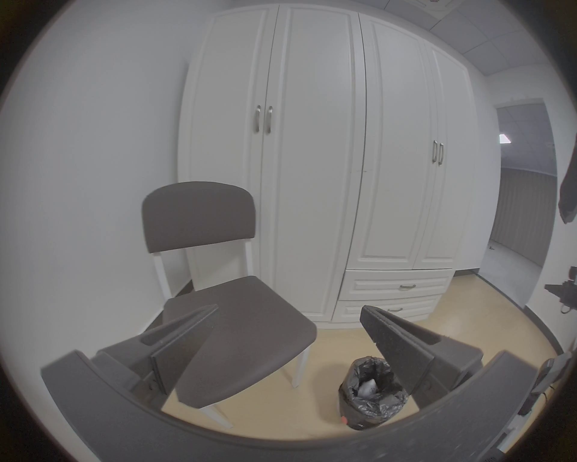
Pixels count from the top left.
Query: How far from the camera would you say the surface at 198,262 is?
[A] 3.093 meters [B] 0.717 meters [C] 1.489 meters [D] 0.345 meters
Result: B
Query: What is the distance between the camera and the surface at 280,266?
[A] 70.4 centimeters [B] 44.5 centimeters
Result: A
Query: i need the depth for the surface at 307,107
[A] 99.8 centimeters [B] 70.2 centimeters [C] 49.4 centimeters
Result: C
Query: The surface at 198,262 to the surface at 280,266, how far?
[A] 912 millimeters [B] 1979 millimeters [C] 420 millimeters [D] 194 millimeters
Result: C
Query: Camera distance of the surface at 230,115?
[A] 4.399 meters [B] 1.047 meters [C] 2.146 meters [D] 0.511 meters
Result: D
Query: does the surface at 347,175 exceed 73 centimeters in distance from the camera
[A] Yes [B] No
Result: B
